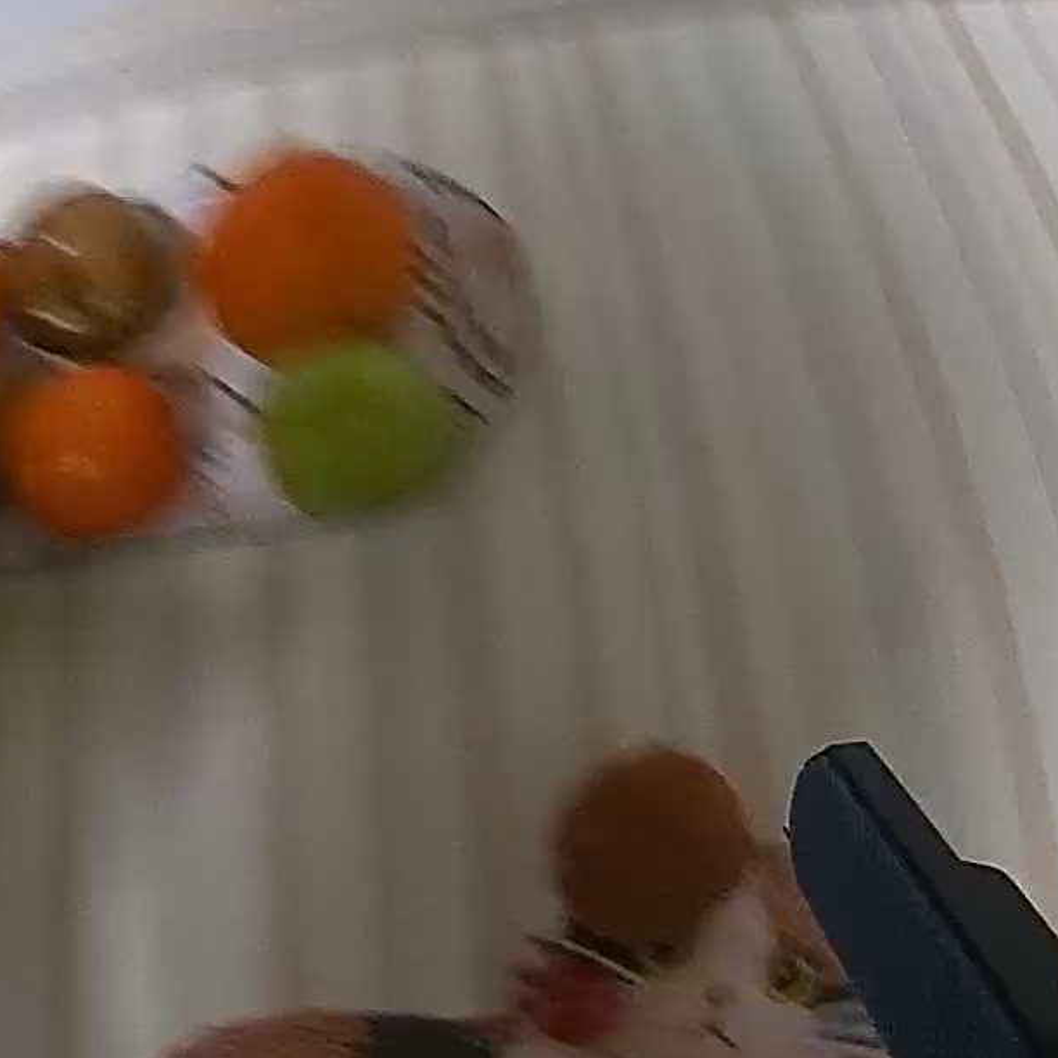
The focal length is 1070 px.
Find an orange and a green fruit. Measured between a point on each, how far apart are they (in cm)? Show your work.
Orange: pixel (310, 242), depth ≈ 33.8 cm
Green fruit: pixel (367, 429), depth ≈ 31.7 cm
Gap across the image ≈ 6.3 cm
Depth gap = 33.8 - 31.7 = 2.1 cm
Straight-line distance = sqrt(gap across the image^2 + depth gap^2) = sqrt(6.3^2 + 2.1^2) = 6.6 cm
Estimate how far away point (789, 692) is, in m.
0.32
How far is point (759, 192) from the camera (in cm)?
40.5
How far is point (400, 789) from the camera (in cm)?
33.1
